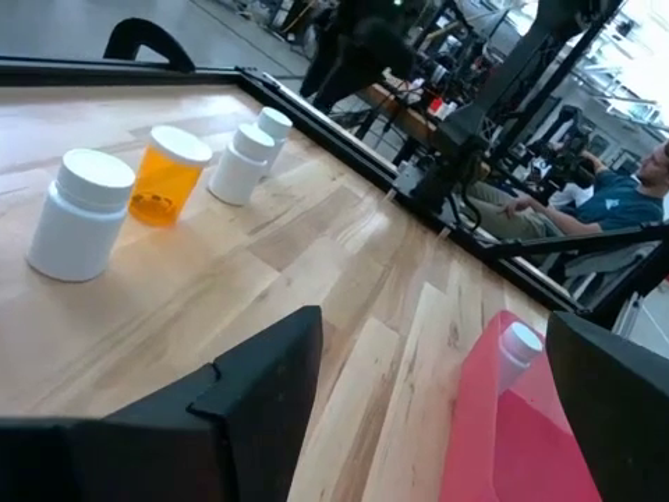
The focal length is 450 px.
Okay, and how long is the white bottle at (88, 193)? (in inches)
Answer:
Approximately 3.1 in
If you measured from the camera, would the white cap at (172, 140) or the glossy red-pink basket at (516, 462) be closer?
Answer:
The white cap
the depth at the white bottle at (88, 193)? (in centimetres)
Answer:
Approximately 23.8 cm
